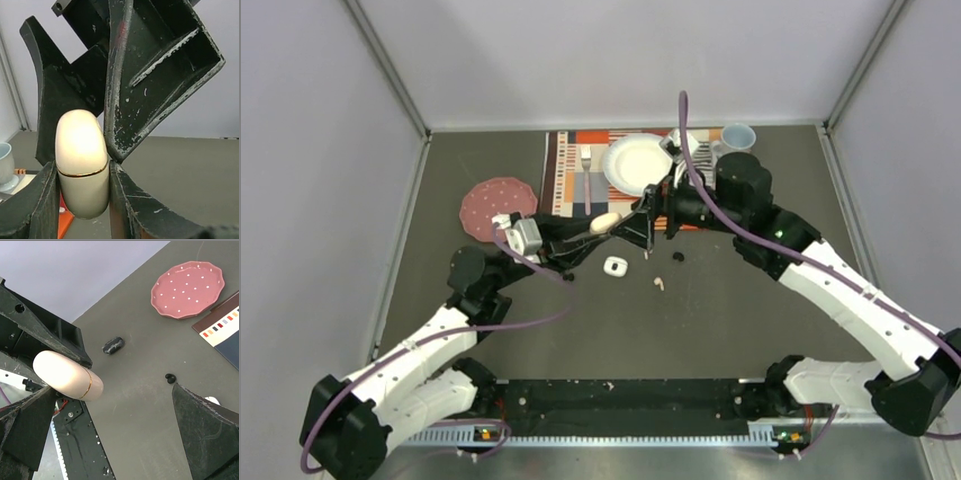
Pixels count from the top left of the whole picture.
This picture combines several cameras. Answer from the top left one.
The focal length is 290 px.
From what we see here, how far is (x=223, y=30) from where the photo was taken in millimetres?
708

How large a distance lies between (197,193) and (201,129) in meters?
0.280

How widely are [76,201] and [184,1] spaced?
111 mm

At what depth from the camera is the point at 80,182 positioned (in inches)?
4.49

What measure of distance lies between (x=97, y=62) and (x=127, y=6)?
88 millimetres

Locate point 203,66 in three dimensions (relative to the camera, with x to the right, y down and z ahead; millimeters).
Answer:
(45, -29, 165)

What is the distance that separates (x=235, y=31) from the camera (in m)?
0.703

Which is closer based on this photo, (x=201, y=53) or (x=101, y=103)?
(x=201, y=53)

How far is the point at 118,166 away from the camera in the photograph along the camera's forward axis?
138 mm

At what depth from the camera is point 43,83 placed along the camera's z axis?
0.223 meters

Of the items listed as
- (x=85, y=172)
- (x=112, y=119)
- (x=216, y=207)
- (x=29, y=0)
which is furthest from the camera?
(x=29, y=0)

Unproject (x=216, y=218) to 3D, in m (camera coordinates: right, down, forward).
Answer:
(0.172, 0.178, 0.534)

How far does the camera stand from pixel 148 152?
2.447ft

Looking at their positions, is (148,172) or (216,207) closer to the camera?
(216,207)

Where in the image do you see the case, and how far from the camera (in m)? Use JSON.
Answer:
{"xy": [81, 162], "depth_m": 0.113}

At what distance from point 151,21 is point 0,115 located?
0.840 meters

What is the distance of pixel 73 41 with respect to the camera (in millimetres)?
818

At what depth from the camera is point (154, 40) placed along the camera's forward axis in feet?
0.514
